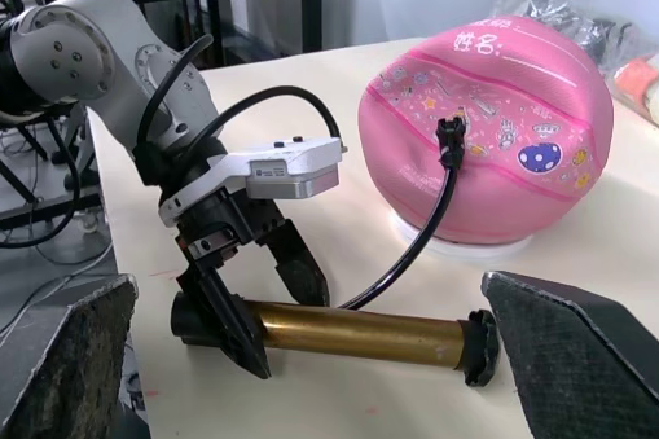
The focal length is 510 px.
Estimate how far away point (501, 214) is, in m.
0.343
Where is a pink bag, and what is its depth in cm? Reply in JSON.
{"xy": [534, 101], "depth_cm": 33.2}
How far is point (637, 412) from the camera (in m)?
0.061
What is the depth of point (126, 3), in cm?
29.9
